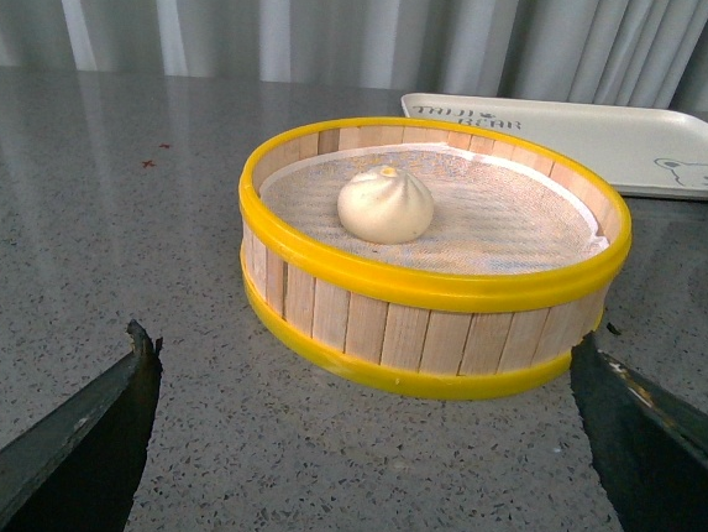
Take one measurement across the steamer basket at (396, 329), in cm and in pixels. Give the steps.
Real size ≈ 17.7 cm
Edges: (243, 228), (606, 288)
Apparent size = √((606 - 243)² + (288 - 228)²) = 368 px
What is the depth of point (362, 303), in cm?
21.5
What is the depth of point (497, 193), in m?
0.363
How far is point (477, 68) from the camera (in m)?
0.716
